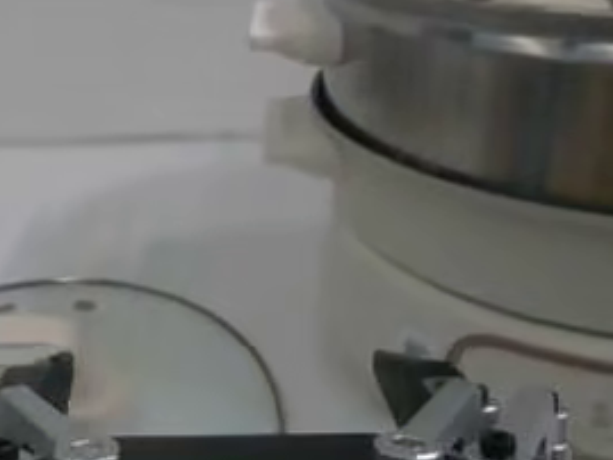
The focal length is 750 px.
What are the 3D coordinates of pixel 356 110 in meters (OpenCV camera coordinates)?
(0.022, -0.057, 0.360)

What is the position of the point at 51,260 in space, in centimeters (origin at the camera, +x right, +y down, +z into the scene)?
(-18.9, 2.3, 53.6)

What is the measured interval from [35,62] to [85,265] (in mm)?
266

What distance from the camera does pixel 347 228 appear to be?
15.96 inches

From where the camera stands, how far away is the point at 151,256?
1.780 ft

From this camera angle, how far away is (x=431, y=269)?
1.152 ft

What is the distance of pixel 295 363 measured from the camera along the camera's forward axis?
44.4cm

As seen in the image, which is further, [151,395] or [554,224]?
[151,395]

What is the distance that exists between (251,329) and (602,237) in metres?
0.232

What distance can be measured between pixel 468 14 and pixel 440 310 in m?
0.136

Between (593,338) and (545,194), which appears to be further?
(593,338)

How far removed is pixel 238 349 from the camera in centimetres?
44.7

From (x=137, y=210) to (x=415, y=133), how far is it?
0.336m

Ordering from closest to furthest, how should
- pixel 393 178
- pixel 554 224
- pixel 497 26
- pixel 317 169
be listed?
pixel 497 26, pixel 554 224, pixel 393 178, pixel 317 169

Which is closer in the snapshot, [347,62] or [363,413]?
[347,62]

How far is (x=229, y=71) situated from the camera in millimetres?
710

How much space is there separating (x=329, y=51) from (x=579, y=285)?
14.9 cm

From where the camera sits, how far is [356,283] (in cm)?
40.4

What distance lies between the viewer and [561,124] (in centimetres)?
28.1

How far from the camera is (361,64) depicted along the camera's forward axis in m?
0.344

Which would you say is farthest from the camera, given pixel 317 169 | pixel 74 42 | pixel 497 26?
pixel 74 42

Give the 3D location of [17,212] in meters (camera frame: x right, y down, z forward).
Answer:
(-0.243, -0.014, 0.600)

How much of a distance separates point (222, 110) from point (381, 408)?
1.302 ft
